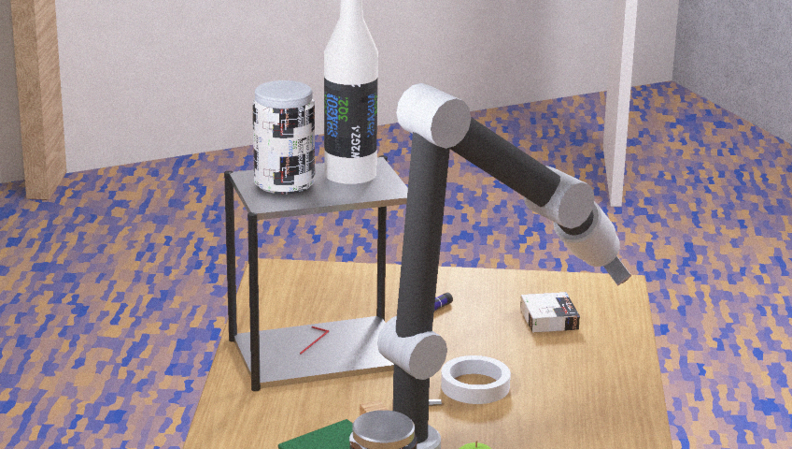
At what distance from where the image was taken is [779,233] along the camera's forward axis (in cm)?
471.3

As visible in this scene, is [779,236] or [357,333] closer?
[357,333]

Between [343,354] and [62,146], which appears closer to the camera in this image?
[343,354]

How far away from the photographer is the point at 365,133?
236.6 centimetres

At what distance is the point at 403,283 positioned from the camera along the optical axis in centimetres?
212.2

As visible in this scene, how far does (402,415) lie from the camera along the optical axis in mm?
2081

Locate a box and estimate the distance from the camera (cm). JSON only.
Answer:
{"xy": [549, 311], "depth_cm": 258.2}

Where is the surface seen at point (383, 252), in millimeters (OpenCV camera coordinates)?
(-19, 42, 2545)

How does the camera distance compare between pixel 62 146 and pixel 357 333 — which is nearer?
pixel 357 333

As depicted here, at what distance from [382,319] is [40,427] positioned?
4.506 ft

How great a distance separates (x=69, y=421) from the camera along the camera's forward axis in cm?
371.1

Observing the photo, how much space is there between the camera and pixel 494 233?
4.680m

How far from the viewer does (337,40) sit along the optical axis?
7.614 feet

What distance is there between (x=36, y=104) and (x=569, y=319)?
8.357 feet

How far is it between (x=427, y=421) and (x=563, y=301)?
0.487m

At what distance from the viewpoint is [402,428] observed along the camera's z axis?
205.2 cm

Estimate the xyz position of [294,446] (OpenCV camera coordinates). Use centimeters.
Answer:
(-13.3, 29.2, 218.8)

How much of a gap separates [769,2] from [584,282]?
2.864 meters
